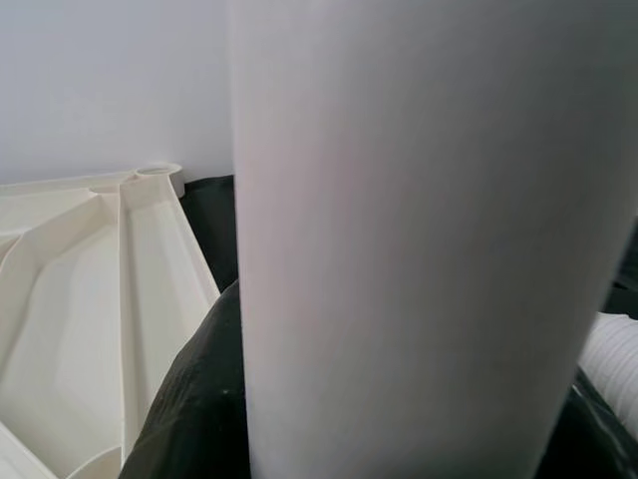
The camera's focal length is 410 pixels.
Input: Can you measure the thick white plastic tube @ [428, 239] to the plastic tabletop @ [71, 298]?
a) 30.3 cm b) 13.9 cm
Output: a
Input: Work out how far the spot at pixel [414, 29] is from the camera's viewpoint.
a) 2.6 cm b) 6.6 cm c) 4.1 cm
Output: c
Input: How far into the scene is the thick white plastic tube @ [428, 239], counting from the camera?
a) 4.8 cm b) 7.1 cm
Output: a
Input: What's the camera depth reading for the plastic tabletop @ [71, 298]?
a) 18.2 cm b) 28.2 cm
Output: b
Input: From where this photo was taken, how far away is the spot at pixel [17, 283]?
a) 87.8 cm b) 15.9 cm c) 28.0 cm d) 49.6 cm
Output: c
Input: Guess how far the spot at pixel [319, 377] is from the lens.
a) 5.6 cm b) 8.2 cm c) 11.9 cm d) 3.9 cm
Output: a
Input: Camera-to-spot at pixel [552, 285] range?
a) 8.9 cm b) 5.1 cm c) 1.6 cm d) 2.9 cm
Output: b
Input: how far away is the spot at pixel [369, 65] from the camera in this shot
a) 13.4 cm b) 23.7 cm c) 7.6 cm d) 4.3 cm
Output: d
